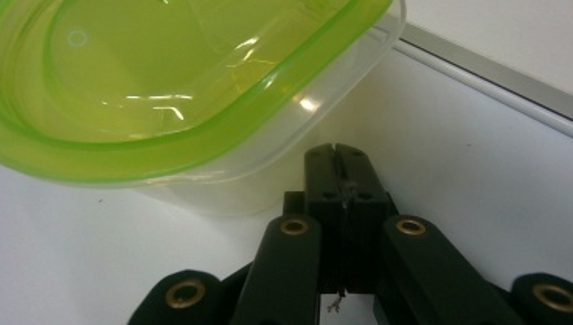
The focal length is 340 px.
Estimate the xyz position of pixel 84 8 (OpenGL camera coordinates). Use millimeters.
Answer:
(-109, 84, -185)

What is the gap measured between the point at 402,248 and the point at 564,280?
2.7 cm

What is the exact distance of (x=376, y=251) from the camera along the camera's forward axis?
78mm

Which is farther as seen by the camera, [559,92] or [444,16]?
[444,16]

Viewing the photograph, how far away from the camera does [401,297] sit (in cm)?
6.7

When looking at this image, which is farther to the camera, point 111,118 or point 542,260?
point 111,118

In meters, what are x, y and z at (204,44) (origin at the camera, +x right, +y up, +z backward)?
(-0.039, 0.056, -0.162)

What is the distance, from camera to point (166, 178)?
0.117 meters

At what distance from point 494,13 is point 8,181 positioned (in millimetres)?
202

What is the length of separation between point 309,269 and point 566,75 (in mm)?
104

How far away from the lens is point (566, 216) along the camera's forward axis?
95mm

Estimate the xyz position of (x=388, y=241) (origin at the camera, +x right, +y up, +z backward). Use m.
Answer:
(0.021, -0.016, -0.069)

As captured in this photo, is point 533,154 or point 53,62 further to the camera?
point 53,62

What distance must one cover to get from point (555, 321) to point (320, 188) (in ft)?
0.163

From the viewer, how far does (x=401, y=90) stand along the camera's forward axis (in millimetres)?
129

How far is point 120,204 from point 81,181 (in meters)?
0.018

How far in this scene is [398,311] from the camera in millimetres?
69

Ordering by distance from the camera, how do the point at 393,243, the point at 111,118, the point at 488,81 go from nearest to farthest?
the point at 393,243 → the point at 488,81 → the point at 111,118

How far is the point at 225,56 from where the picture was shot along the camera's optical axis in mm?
153

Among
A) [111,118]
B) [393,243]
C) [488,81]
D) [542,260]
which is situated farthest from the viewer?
[111,118]

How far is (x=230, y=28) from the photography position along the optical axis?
0.537ft

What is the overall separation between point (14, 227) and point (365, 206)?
13.5 cm

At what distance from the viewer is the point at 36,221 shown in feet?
0.434
